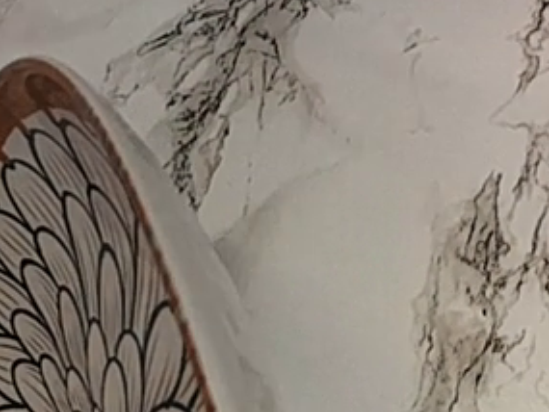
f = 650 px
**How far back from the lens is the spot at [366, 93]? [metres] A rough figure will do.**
0.26m

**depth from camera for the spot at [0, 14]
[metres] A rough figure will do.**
0.28m

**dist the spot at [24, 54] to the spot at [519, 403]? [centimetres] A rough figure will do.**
25cm

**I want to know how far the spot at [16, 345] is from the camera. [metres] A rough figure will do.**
0.17m

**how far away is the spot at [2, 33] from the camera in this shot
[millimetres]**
277mm

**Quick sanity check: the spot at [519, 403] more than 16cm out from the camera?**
Yes

